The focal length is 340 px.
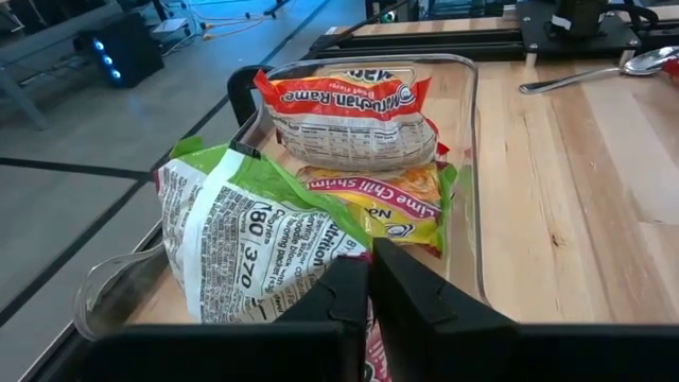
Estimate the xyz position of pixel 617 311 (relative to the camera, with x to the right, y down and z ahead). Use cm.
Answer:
(17.0, 7.2, 20.9)

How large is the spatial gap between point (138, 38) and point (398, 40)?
3.33 m

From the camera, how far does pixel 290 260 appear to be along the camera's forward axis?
103 mm

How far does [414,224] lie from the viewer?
0.725ft

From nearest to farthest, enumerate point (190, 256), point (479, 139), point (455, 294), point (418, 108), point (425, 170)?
point (455, 294)
point (190, 256)
point (418, 108)
point (425, 170)
point (479, 139)

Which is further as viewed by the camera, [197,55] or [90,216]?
[197,55]

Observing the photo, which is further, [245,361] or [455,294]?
[455,294]

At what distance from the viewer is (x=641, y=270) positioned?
226mm

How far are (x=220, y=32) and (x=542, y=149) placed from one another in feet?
14.15

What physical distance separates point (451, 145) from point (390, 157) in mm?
139

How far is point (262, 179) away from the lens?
118 millimetres

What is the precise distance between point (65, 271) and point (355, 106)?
5.869 ft

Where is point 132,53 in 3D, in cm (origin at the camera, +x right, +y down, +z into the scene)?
(-185.3, -124.5, 300.7)

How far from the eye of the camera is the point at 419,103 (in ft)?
0.74

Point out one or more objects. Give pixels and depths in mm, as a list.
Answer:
- green-and-white ramen packet (239, 239): 109 mm
- yellow lime-chili packet (371, 207): 233 mm
- red packet (350, 110): 231 mm

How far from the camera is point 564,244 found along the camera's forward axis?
0.817 ft

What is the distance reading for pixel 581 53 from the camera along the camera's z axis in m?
0.43

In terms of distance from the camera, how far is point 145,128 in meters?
2.39
